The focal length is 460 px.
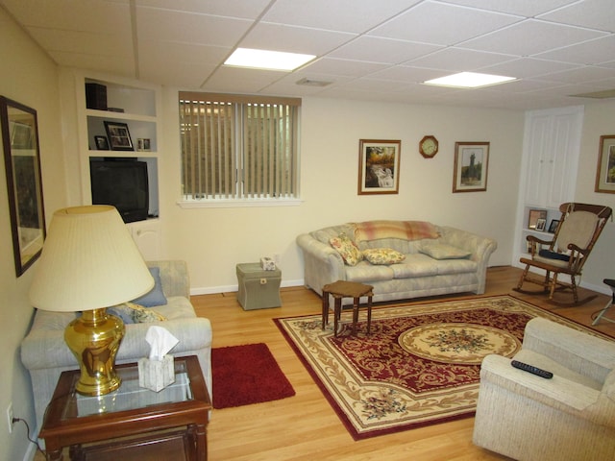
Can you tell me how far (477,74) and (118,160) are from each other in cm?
362

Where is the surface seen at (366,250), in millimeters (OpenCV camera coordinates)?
(726, 242, 5617)

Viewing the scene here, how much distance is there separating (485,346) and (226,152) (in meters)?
3.51

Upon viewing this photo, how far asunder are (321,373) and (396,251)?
244 cm

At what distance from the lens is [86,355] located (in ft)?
7.15

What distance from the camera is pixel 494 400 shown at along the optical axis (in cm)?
263

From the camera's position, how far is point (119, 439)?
8.76ft

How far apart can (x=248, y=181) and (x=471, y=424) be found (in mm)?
3691

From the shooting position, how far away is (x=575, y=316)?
5.12 m

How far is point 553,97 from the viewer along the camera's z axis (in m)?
5.38

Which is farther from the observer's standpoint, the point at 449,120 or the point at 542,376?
the point at 449,120

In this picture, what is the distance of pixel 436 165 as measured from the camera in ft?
21.6

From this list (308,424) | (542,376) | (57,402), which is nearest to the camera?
(57,402)

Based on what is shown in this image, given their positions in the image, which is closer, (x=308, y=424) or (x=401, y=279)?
(x=308, y=424)

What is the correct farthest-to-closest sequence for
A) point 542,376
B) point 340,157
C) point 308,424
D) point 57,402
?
point 340,157 → point 308,424 → point 542,376 → point 57,402

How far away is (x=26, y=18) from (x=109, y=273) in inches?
66.0

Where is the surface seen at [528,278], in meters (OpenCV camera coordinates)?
(3.04, 0.66, 6.30)

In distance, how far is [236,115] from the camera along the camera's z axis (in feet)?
17.9

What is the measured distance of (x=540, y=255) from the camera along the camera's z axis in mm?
5859

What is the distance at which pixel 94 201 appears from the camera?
4.40 meters

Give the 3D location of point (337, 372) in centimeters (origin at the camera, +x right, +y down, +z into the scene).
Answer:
(24, 114, 370)

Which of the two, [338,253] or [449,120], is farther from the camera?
[449,120]

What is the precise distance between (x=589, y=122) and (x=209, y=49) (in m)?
5.21
